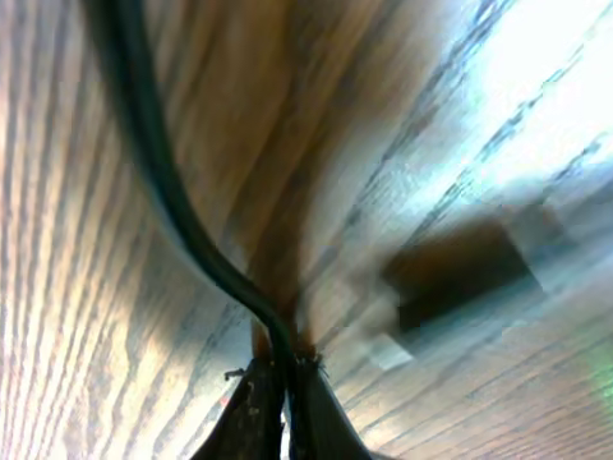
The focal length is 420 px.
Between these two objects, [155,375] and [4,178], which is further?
[155,375]

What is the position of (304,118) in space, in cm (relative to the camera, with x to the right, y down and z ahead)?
(0.0, -1.5, 5.5)

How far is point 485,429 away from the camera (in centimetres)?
11.3

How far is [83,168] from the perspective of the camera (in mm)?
62

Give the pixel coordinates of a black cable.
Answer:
[161,179]

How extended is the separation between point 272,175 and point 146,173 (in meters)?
0.02

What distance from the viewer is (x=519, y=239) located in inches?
2.68

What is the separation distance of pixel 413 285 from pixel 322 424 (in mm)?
29

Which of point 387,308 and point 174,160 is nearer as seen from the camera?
point 174,160

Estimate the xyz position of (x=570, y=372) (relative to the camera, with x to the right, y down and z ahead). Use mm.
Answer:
(58, 32, 93)

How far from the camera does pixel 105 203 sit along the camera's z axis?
66mm

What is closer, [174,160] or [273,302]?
[174,160]

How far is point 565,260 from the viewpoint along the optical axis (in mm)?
71

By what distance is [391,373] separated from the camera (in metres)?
0.10

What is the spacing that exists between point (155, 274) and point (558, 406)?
0.329 feet

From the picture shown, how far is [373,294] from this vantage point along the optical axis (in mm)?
78

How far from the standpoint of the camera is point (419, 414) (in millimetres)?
108

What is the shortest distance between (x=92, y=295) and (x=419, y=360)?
0.231ft
